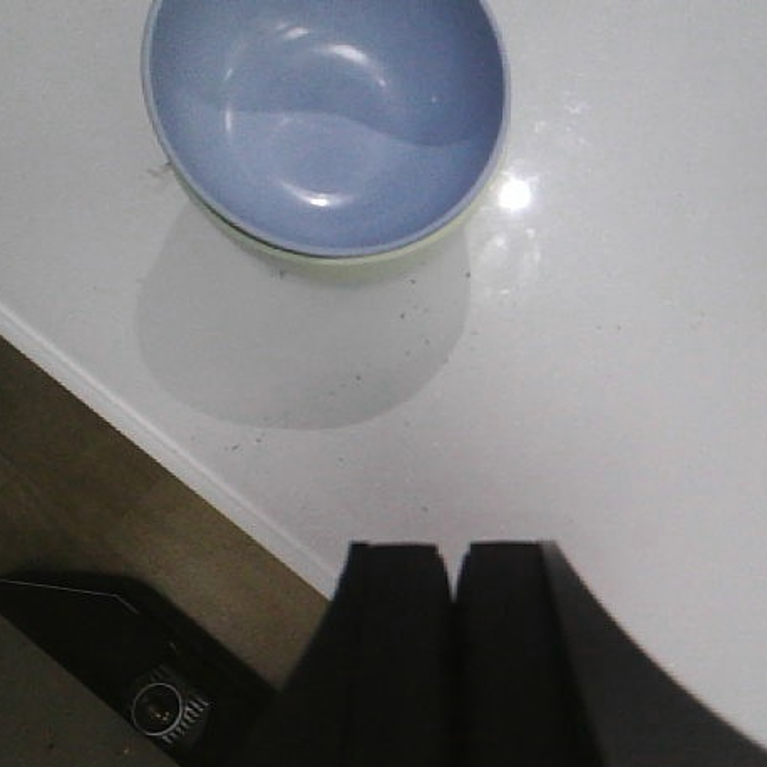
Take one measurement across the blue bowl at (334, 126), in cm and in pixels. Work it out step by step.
Physical size: about 13.0 cm
Opposite edges: (154, 128), (503, 128)
Apparent size = 503 - 154 = 349 px
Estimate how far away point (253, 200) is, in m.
0.343
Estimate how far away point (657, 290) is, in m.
0.371
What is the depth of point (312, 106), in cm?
36.6
